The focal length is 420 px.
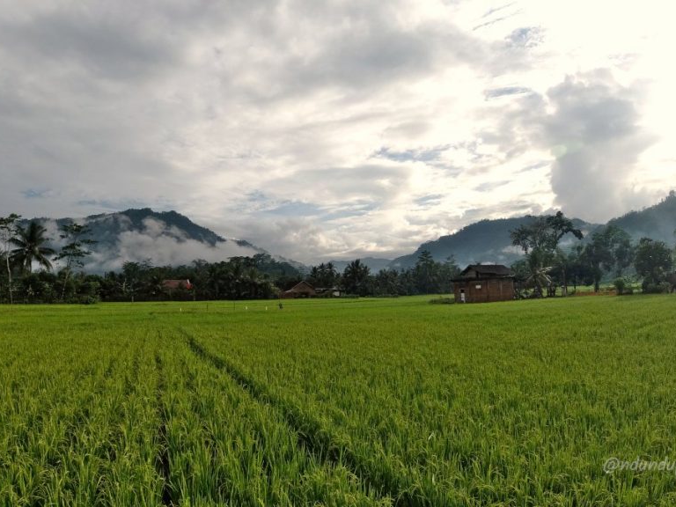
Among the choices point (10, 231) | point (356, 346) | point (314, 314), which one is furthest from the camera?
point (10, 231)

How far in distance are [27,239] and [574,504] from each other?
209 ft

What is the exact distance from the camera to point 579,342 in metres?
11.9

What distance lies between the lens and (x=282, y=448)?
12.9 ft

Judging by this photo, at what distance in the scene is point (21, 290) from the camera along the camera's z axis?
54002 mm

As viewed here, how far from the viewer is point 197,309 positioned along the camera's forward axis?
38.1 meters

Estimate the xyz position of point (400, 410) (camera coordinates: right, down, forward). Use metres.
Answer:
(0.72, 1.87, 5.02)

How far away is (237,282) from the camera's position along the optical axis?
236 ft

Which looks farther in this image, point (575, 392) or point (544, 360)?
point (544, 360)

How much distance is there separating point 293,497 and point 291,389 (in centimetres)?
314

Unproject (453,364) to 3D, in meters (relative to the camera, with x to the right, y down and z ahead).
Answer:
(2.28, 2.24, 8.60)

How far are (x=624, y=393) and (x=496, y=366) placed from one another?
98.0 inches

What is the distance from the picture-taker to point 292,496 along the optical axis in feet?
10.6

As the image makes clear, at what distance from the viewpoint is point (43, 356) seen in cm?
981

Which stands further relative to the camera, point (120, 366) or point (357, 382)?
point (120, 366)

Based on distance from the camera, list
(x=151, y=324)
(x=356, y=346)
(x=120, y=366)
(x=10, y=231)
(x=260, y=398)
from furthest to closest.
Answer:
(x=10, y=231), (x=151, y=324), (x=356, y=346), (x=120, y=366), (x=260, y=398)

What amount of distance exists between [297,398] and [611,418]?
12.0ft

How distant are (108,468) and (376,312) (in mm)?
28466

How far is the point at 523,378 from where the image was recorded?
7.11m

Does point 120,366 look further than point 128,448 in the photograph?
Yes

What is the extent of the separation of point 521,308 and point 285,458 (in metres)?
29.4

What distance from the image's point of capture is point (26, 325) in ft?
63.9

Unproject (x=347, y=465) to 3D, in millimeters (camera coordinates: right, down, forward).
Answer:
(71, 1954, 3852)
